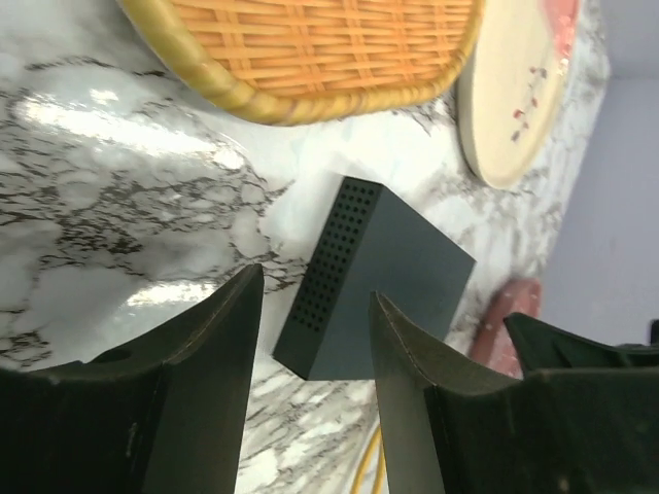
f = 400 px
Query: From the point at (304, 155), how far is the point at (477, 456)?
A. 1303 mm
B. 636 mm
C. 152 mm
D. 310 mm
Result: C
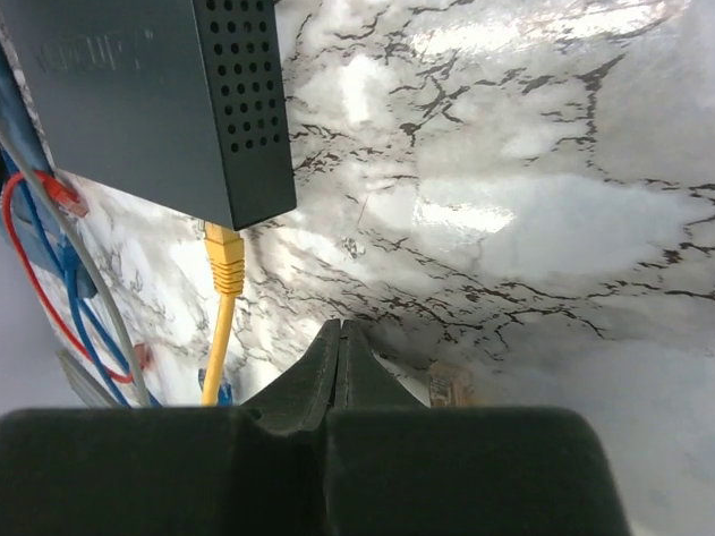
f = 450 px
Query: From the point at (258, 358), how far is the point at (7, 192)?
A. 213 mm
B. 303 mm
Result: B
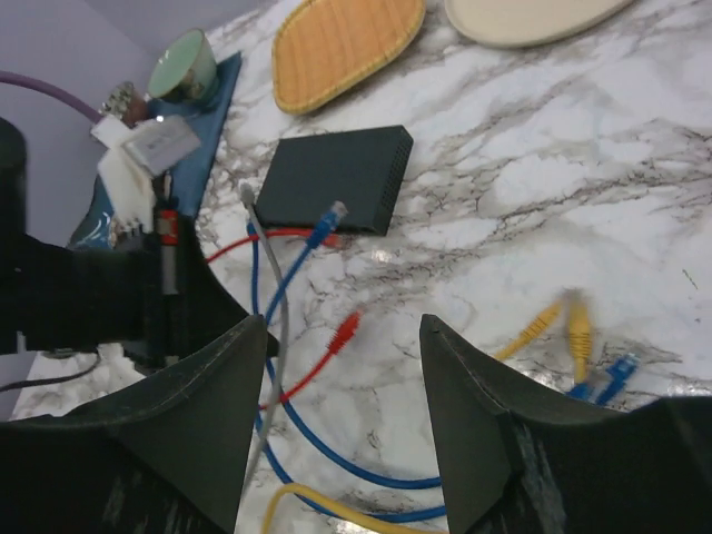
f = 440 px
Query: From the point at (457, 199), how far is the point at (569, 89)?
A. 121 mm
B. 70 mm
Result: A
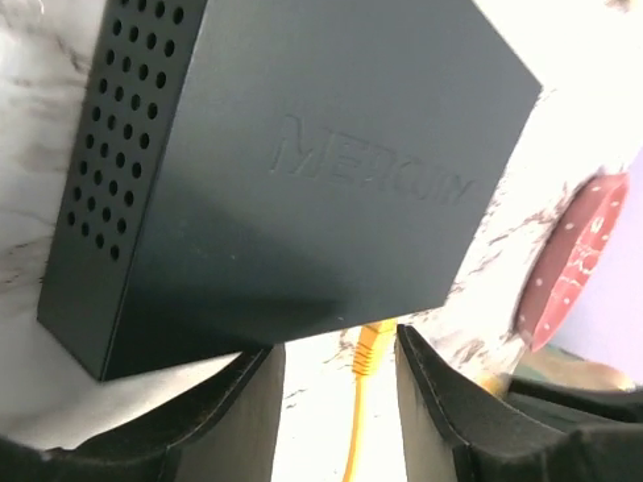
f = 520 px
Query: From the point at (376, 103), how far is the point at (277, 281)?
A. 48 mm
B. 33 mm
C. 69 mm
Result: A
